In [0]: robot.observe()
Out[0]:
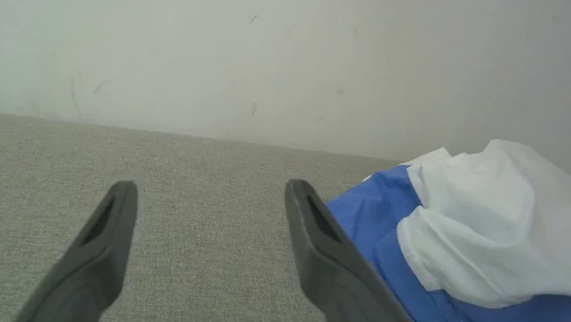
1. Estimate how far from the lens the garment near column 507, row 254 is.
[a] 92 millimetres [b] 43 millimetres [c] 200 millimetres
c
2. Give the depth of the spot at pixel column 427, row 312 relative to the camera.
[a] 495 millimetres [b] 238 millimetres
b
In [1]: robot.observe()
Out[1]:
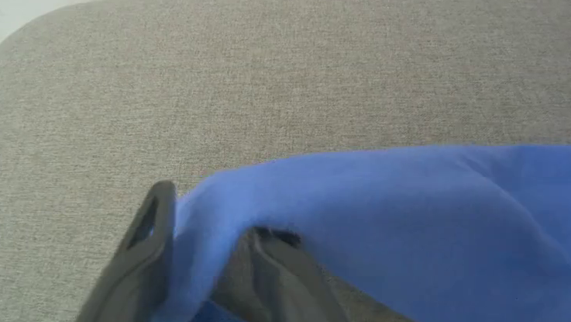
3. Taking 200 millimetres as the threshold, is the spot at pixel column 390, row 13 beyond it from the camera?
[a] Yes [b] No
a
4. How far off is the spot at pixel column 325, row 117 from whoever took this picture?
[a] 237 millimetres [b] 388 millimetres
a
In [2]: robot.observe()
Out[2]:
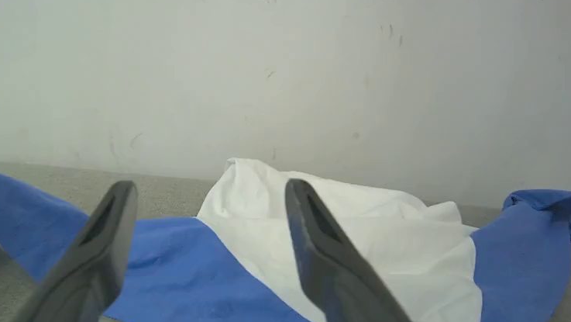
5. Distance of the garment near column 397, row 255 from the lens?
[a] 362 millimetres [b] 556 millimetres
a
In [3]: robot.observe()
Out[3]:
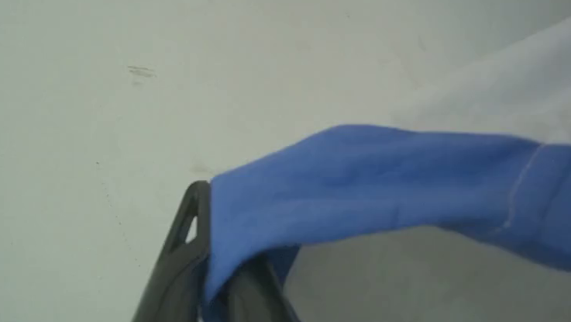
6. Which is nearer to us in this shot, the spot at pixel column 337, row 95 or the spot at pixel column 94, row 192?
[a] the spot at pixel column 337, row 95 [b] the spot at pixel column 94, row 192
b
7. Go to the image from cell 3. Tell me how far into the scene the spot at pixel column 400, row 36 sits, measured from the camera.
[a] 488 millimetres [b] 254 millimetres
b
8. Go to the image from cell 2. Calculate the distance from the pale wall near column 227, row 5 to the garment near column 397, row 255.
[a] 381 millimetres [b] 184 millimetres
a
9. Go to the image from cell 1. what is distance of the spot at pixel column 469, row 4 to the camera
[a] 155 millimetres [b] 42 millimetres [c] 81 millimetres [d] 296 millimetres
d
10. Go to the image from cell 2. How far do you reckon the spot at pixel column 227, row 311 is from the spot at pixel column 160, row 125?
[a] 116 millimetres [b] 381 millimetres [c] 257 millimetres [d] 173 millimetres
b
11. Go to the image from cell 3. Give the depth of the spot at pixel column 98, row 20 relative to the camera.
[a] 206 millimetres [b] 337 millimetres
a
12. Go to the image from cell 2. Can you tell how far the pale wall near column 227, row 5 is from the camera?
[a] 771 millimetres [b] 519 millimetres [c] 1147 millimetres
b
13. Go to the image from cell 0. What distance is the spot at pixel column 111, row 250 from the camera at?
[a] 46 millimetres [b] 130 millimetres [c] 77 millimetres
c
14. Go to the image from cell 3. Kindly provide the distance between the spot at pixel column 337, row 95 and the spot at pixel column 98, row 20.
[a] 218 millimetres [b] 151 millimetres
b
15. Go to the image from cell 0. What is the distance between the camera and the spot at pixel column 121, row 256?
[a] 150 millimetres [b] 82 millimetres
b
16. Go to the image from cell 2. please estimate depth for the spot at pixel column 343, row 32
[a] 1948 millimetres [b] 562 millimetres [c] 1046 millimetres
b
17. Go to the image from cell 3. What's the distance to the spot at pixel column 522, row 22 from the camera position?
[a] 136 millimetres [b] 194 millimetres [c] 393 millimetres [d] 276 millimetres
d
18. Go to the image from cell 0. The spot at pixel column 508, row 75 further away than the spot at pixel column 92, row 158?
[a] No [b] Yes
b
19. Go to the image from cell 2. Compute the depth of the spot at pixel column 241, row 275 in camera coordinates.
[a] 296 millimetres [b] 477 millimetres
a
